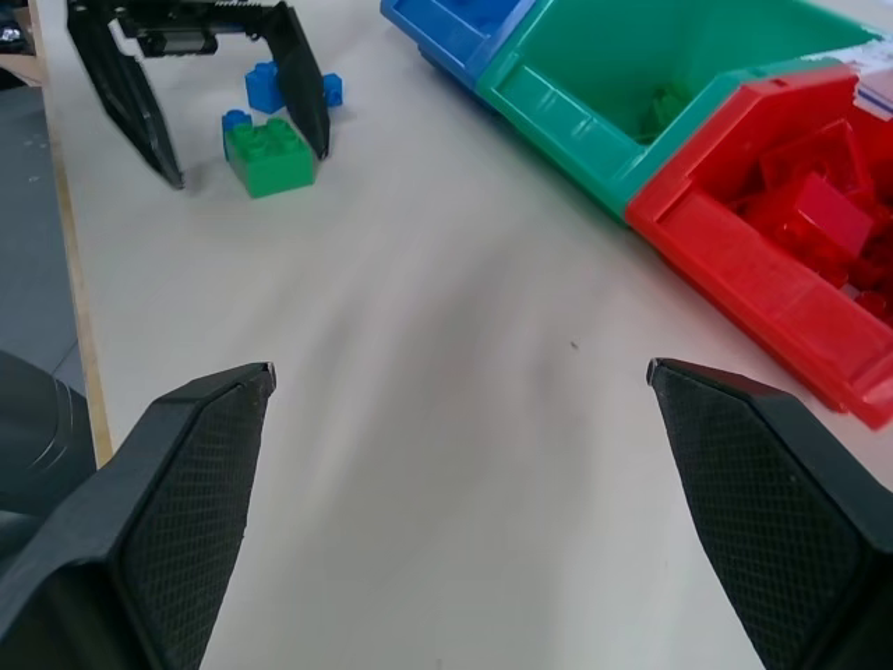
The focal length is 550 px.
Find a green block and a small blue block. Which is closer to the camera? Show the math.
Green block: at (271, 159), depth: about 24.9 cm
Small blue block: at (265, 98), depth: about 29.7 cm
Compare the depths: 24.9 < 29.7
Answer: green block
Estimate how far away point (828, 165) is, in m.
0.216
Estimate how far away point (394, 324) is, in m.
0.214
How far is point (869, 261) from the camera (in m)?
0.213
